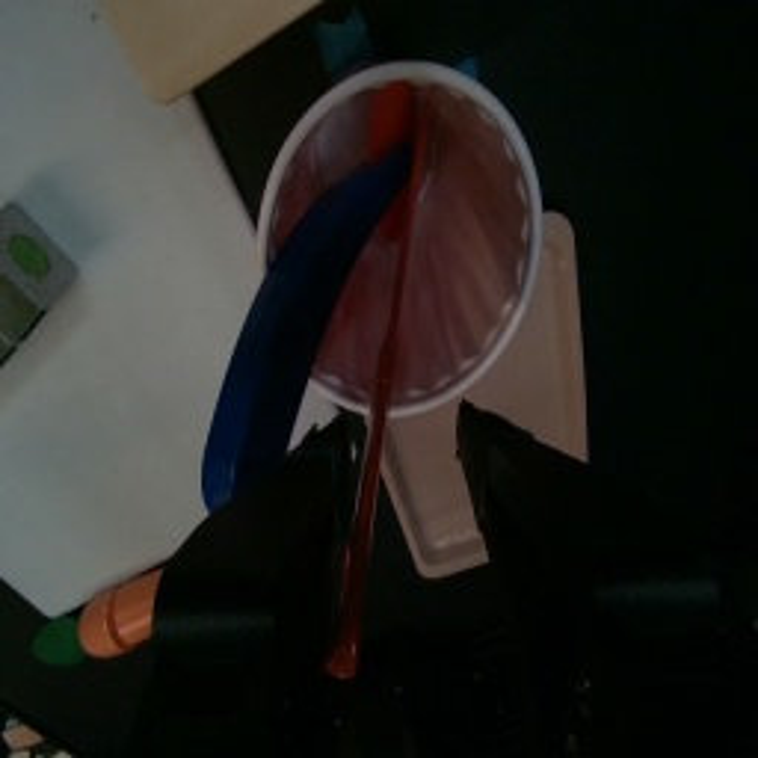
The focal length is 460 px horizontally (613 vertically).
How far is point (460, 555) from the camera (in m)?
0.374
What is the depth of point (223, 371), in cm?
26.9
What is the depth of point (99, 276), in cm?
23.5
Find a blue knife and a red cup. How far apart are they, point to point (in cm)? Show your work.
Blue knife: pixel (291, 333), depth ≈ 13.9 cm
Red cup: pixel (445, 253), depth ≈ 20.9 cm
Difference across the image ≈ 6.4 cm
Depth difference = 20.9 - 13.9 = 7.0 cm
Total distance = √(difference across the image² + depth difference²) = √(6.4² + 7.0²) = 9.5 cm
